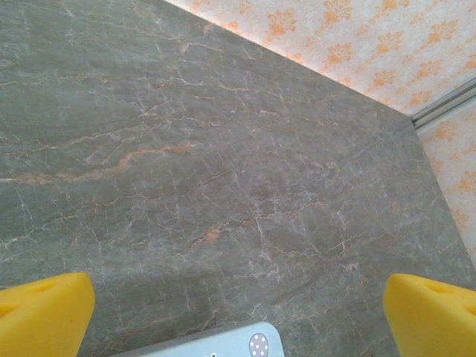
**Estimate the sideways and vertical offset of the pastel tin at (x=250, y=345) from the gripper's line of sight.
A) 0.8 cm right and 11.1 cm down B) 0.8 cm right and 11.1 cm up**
A

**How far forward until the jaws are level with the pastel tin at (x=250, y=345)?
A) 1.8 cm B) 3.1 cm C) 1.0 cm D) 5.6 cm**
D

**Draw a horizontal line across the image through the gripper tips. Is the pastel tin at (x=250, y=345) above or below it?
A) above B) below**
B

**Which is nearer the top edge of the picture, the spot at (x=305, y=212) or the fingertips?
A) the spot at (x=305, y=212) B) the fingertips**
A

